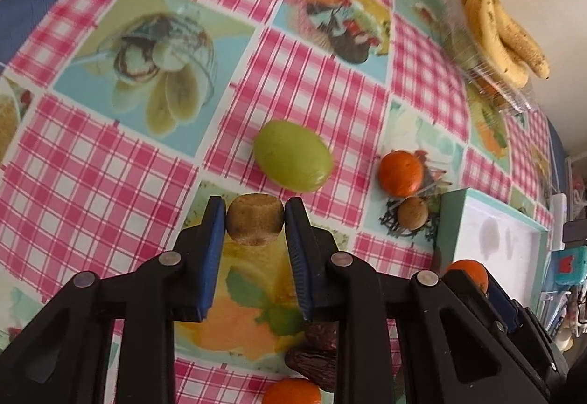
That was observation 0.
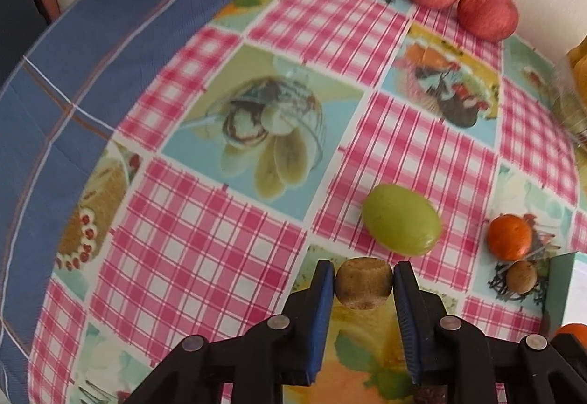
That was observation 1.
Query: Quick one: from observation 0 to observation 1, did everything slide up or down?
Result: Down.
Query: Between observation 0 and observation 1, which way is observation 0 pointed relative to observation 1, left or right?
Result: Right.
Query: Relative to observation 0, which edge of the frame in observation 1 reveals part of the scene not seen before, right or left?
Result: Left.
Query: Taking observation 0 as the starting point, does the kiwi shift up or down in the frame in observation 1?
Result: Down.
